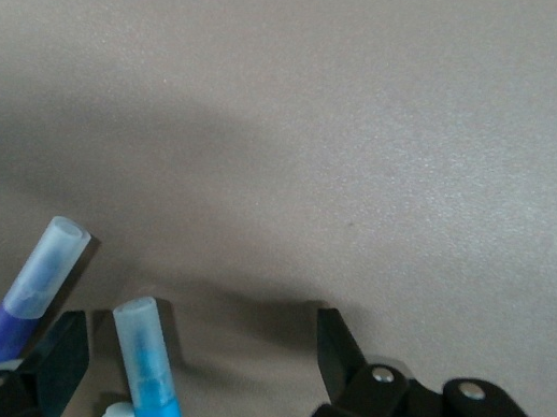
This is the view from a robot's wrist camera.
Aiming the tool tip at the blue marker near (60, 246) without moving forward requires 49 mm to the left and 34 mm up.
